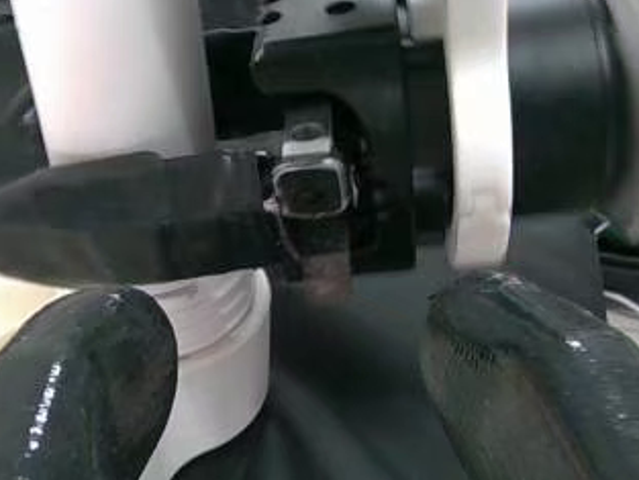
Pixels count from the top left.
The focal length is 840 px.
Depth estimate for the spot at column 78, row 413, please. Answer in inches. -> 2.7
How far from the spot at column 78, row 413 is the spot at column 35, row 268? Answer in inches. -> 4.2
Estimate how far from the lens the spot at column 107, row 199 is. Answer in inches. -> 6.3
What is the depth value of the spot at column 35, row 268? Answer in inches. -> 6.6
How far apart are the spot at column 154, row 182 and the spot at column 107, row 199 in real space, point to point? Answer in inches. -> 0.4
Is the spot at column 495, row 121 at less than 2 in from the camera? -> No
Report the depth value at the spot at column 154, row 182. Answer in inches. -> 6.3
